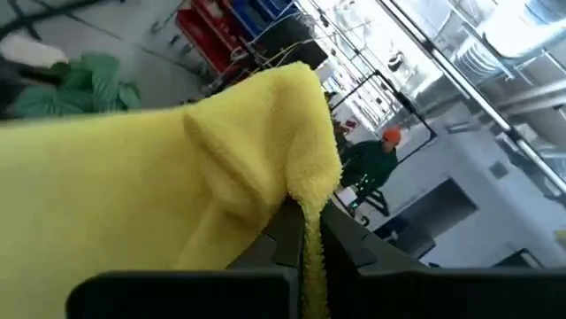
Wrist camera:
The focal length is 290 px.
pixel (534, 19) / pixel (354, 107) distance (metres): 1.96
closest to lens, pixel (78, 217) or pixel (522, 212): pixel (78, 217)
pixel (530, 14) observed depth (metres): 2.62
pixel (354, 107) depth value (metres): 3.92
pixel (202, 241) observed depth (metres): 0.11
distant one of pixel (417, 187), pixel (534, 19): pixel (417, 187)
